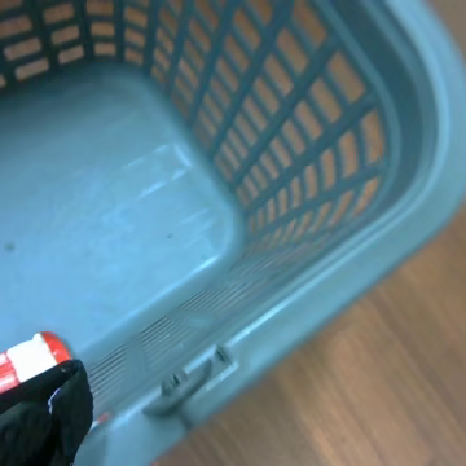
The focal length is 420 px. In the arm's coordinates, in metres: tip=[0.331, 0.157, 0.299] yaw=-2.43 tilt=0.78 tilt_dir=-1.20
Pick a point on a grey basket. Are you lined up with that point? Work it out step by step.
Grey basket: at (171, 163)
Spot straight below the gripper: (256, 374)
Offset right in the image ≈ -0.026 m
Offset up in the image ≈ 0.169 m
Image right, in the arm's axes = (cos(yaw), sin(yaw)) = (cos(-2.43), sin(-2.43)) = (-0.757, -0.653)
Image up, in the arm's axes = (-sin(yaw), cos(yaw)) = (0.653, -0.757)
Move = offset right × image right + offset up × image up = -0.026 × (-0.757, -0.653) + 0.169 × (0.653, -0.757) = (0.130, -0.111) m
New position = tip + move = (0.331, 0.157) + (0.130, -0.111) = (0.461, 0.046) m
Length of the move = √(0.130² + (-0.111)²) = 0.171 m
Lined up (within 0.02 m)? 0.171 ≥ 0.02, so no
